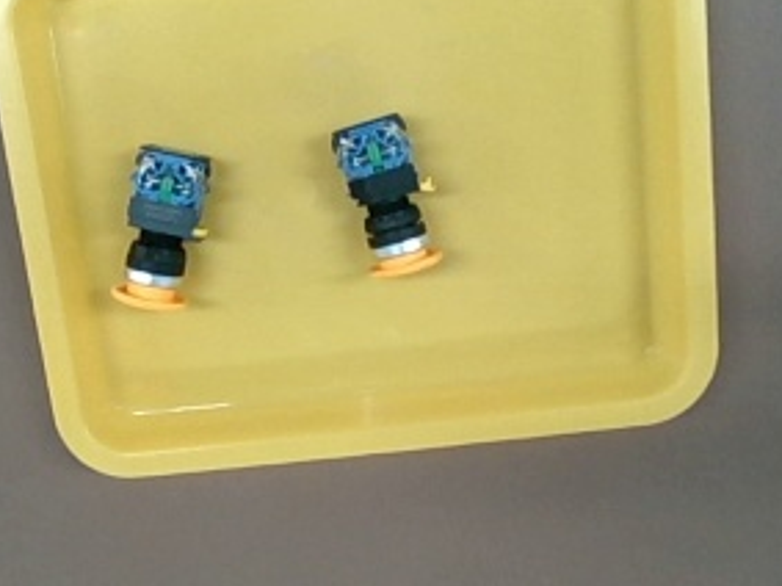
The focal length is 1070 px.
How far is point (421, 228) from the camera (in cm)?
51.4
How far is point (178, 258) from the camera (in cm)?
52.6
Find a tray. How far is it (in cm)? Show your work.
Pixel: (518, 15)
Edge pixels: (18, 214), (710, 137)
Size in pixels = sqrt((710 - 18)^2 + (214 - 137)^2) = 696 px
Physical size ≈ 33.3 cm
Depth = focal length * physical size / size in pixels = 1070 * 33.3 / 696 = 51.2 cm
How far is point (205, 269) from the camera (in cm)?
55.2
